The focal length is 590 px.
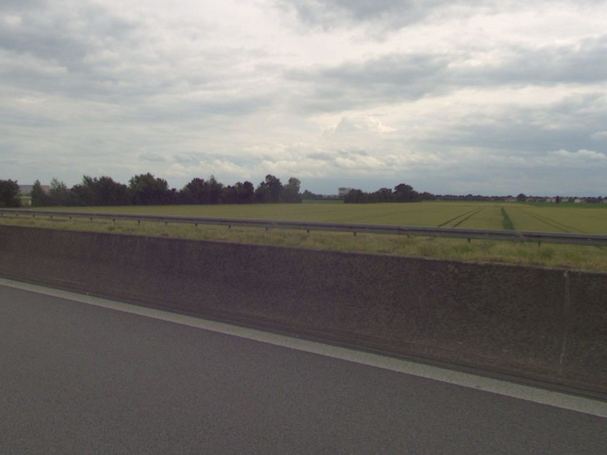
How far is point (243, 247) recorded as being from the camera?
6.75 meters

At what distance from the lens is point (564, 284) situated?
4947 mm

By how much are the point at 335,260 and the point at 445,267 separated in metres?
1.09

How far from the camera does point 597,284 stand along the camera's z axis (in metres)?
4.85

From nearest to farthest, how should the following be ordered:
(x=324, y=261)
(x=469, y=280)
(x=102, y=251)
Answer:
(x=469, y=280) < (x=324, y=261) < (x=102, y=251)

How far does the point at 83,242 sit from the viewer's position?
857cm

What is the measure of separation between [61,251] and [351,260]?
16.7 ft

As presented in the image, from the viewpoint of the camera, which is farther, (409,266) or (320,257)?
(320,257)

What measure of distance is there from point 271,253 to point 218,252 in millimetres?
784

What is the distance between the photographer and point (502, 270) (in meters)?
5.19

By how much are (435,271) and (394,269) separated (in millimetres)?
381

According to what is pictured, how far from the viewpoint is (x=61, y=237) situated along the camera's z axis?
8841 mm

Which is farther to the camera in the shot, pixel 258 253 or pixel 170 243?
pixel 170 243

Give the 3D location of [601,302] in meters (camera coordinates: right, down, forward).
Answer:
(2.20, 0.53, 4.80)

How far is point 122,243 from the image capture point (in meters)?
8.02

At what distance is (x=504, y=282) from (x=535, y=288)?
0.24 metres

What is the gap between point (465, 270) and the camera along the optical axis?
537cm

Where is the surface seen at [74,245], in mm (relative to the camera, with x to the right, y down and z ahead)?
(-3487, 273, 8619)

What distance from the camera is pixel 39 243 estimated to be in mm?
9216

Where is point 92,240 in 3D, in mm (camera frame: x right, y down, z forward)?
(-3134, 201, 8463)

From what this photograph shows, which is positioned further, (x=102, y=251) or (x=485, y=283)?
(x=102, y=251)

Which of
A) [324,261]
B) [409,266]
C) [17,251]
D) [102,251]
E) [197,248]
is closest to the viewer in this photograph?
[409,266]

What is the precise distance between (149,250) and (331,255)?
2787 mm
